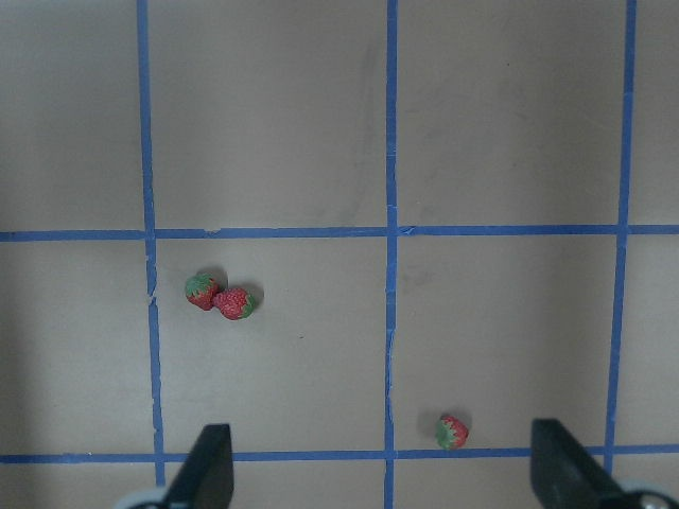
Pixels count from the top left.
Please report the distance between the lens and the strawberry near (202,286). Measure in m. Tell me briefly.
In camera coordinates, the strawberry near (202,286) has a depth of 0.47 m.

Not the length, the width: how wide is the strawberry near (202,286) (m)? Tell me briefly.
To fit around the strawberry near (202,286), the fingers should spread 0.03 m.

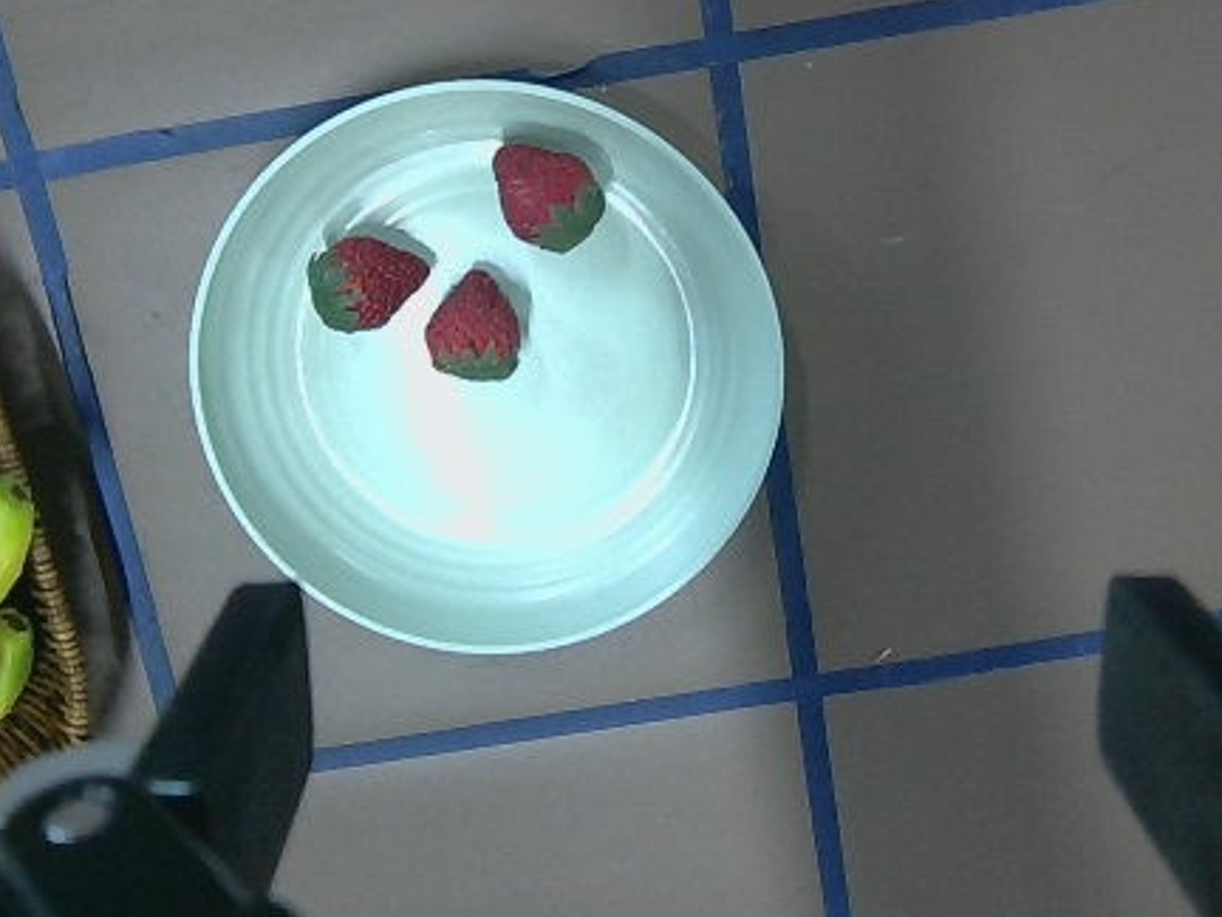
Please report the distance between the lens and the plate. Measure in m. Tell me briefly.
In camera coordinates, the plate has a depth of 0.47 m.

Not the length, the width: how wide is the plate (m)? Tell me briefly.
To fit around the plate, the fingers should spread 0.20 m.

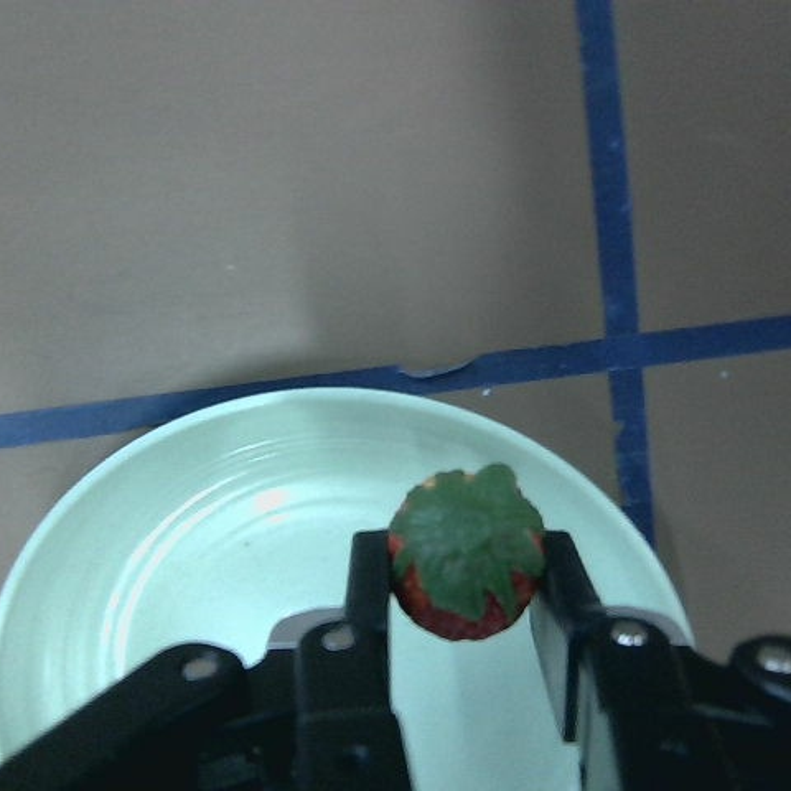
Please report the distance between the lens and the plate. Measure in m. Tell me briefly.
In camera coordinates, the plate has a depth of 0.22 m.

